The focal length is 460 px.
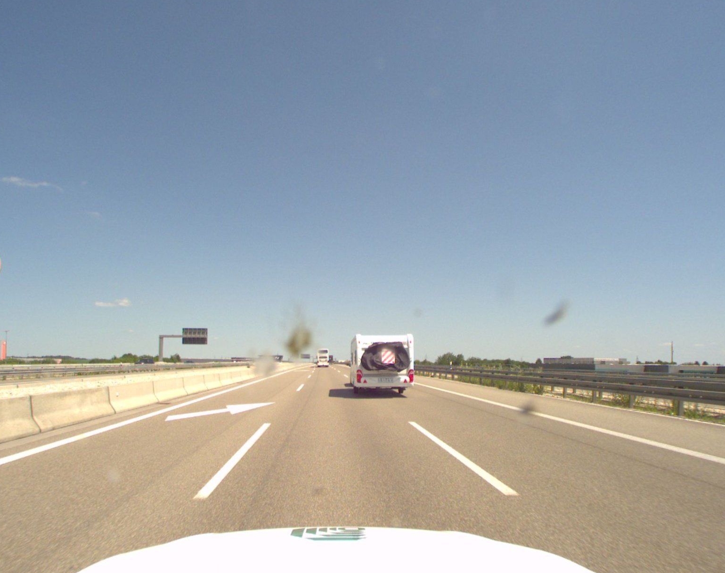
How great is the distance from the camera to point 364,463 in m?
6.39

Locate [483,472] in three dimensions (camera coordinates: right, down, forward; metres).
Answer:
(1.57, 2.43, 5.89)

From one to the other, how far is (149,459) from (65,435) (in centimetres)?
370

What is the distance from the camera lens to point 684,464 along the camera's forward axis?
6.56 metres

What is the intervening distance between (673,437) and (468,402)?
24.7 ft

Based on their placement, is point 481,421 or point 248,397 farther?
point 248,397

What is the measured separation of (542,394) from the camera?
1971cm

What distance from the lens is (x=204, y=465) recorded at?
618 centimetres

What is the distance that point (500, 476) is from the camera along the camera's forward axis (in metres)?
5.75

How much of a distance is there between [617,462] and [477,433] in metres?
2.94

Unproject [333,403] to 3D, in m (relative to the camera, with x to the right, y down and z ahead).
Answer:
(-1.05, 4.03, 15.40)

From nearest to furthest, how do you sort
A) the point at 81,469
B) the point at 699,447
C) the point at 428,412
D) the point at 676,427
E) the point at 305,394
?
the point at 81,469, the point at 699,447, the point at 676,427, the point at 428,412, the point at 305,394

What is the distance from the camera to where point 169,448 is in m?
7.40

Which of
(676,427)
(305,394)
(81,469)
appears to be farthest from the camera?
(305,394)

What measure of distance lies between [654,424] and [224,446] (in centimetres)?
943

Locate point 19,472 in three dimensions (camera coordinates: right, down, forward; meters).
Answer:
(-4.76, 2.52, 5.62)

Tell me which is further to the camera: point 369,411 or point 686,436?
point 369,411

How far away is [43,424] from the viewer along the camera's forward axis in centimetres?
917

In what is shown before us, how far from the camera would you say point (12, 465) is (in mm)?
6025

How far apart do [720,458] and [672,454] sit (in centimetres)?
57

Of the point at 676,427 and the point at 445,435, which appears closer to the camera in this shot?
the point at 445,435

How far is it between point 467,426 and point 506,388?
1405cm

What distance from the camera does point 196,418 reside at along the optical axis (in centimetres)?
1148
